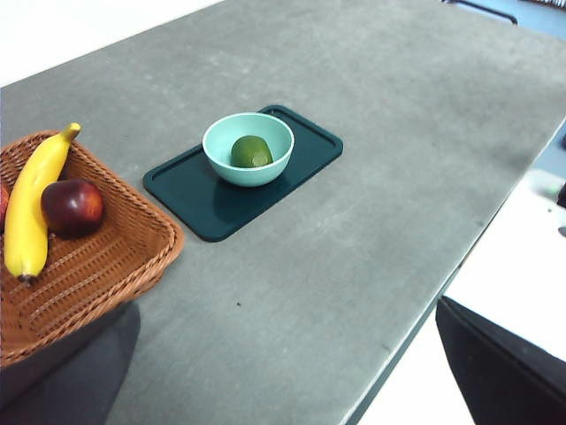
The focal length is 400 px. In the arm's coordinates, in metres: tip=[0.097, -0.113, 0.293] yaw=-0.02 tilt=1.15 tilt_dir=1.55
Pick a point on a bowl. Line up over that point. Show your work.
Bowl: pixel (254, 177)
Spot straight below the gripper: below the picture
Error right in the picture ~ -0.050 m
Error up in the picture ~ 0.334 m
Picture right, in the arm's axes = (cos(yaw), sin(yaw)) = (cos(-0.02), sin(-0.02)) = (1.000, -0.020)
Picture up, in the arm's axes = (-sin(yaw), cos(yaw)) = (0.020, 1.000)
Move = error right * picture right + error up * picture up = -0.050 * (1.000, -0.020) + 0.334 * (0.020, 1.000) = (-0.043, 0.335) m
New position = tip + move = (0.097, -0.113) + (-0.043, 0.335) = (0.054, 0.222) m
Length of the move = sqrt((-0.043)**2 + 0.335**2) = 0.338 m
Lined up before the move (within 0.02 m)? 0.338 >= 0.02, so no
